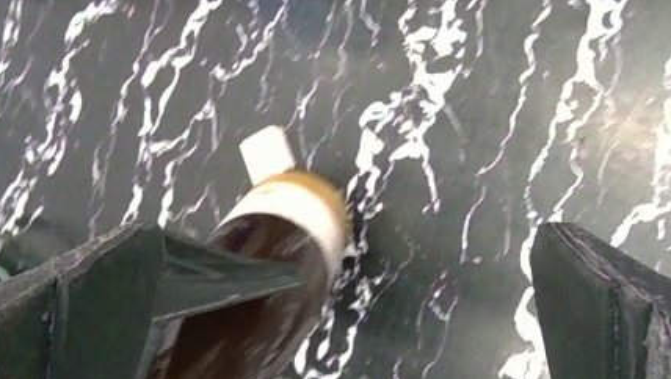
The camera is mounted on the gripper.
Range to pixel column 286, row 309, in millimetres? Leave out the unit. 320
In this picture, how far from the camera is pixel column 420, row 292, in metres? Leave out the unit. 0.466
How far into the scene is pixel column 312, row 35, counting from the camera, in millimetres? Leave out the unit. 519
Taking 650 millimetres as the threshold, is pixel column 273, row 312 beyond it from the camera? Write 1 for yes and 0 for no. 0
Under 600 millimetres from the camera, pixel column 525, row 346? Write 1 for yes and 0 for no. 1
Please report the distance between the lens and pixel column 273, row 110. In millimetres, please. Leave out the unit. 531
